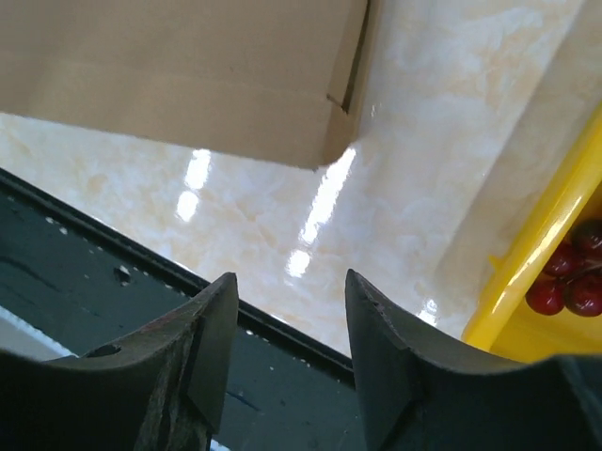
To get the yellow tray at <496, 323> to the cardboard at <258, 79>, which way does it have to go in the frame: down or up? -> up
If the robot picked up the yellow tray at <496, 323>, would it need to carry it left or right to reach the cardboard at <258, 79>? -> left
Would the fingertips undershoot the cardboard at <258, 79> if the gripper advanced 100 mm? -> no
